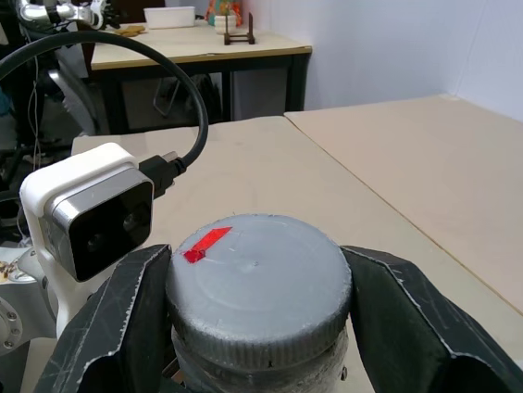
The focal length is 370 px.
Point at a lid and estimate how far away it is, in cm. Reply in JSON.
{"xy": [257, 279], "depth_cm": 8.9}
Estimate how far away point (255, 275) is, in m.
0.091
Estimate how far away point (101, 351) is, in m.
0.060
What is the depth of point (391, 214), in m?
0.435
